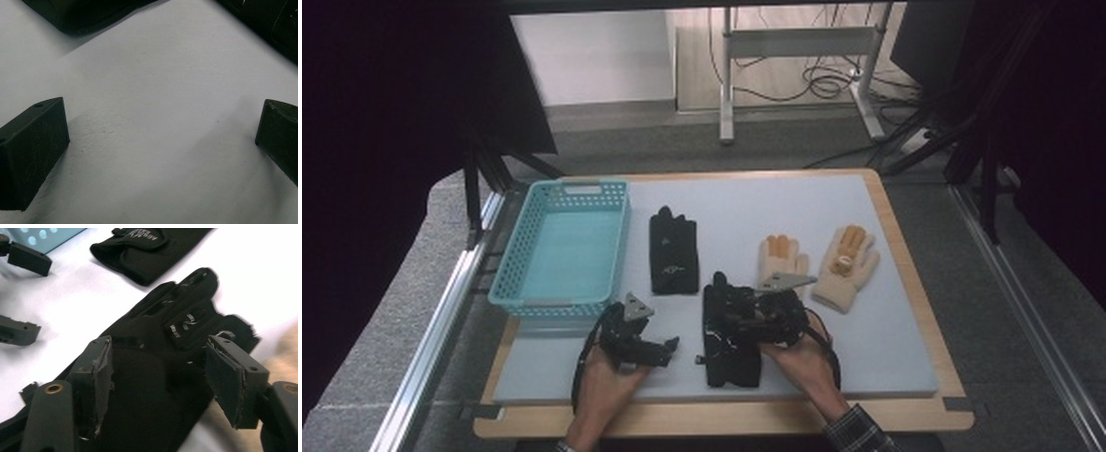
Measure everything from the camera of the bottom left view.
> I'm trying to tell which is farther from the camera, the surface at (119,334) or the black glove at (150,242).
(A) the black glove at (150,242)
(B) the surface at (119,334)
A
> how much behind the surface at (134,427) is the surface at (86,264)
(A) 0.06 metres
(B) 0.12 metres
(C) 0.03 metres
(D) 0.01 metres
B
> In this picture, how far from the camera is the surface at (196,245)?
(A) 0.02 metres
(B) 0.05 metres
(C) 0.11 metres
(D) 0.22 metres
D
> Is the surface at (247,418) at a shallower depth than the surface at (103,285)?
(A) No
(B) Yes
B
